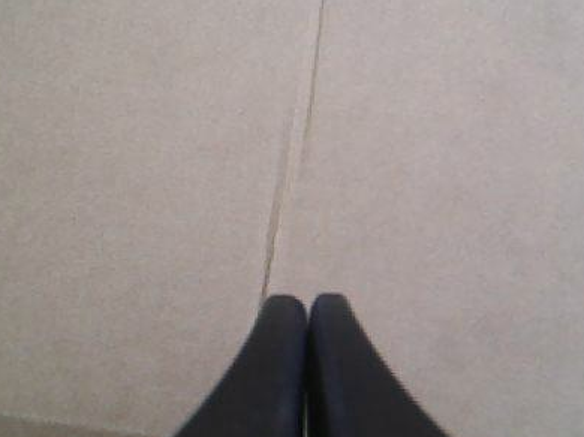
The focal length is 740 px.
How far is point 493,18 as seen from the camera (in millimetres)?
241

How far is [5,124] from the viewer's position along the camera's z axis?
24.3cm

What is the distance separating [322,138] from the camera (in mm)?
237

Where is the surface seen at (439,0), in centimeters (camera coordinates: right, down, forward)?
(5.0, -7.3, 24.4)

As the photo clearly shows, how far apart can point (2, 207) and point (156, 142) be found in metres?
0.053

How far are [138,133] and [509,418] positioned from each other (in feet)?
0.465

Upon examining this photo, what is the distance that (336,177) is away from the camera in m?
0.234

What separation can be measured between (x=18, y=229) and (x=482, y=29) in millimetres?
163

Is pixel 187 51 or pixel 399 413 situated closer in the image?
pixel 399 413

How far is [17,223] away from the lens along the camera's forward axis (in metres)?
0.236

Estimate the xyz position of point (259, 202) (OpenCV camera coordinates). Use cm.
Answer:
(-1.0, -0.5, 23.3)

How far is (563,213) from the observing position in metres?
0.227

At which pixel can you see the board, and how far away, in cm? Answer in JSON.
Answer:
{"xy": [117, 54], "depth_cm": 24.6}

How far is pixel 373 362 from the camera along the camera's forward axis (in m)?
0.097

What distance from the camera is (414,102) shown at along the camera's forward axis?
237 millimetres

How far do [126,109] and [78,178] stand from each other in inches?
1.07

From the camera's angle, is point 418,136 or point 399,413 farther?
point 418,136
